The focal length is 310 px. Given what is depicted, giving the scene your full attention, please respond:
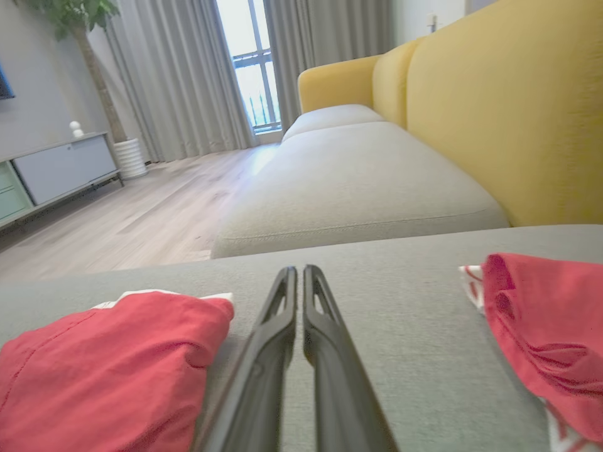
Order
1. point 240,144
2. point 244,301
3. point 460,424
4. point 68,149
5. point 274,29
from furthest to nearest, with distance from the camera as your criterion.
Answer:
point 240,144, point 274,29, point 68,149, point 244,301, point 460,424

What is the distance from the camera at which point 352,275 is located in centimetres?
32.0

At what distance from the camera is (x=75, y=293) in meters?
0.394

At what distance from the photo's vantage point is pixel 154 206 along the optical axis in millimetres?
2082

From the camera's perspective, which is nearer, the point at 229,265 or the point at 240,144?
the point at 229,265

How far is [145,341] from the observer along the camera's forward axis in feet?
0.660

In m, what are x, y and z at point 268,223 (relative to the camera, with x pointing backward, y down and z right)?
(-0.588, -0.004, -0.063)

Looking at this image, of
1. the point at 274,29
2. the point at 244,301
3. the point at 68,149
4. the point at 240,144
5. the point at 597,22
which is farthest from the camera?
the point at 240,144

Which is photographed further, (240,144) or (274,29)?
(240,144)

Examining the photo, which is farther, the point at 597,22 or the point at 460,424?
the point at 597,22

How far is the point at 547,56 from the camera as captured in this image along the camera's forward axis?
45.8 cm

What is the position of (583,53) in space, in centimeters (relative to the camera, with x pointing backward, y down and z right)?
(-40.6, -22.6, 36.7)

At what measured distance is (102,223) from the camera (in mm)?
1952

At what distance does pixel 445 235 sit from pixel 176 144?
3887 mm

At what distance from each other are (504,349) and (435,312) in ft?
0.202

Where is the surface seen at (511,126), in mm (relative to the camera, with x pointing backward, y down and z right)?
(-553, -174, 367)

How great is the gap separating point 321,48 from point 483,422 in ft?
11.849

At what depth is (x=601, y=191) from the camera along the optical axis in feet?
1.464

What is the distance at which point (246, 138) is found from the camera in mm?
3658

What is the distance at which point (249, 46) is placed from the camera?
11.398 feet

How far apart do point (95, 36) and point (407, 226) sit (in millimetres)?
3961

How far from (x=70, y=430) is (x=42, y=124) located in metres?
3.179

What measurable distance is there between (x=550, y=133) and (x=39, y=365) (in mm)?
650
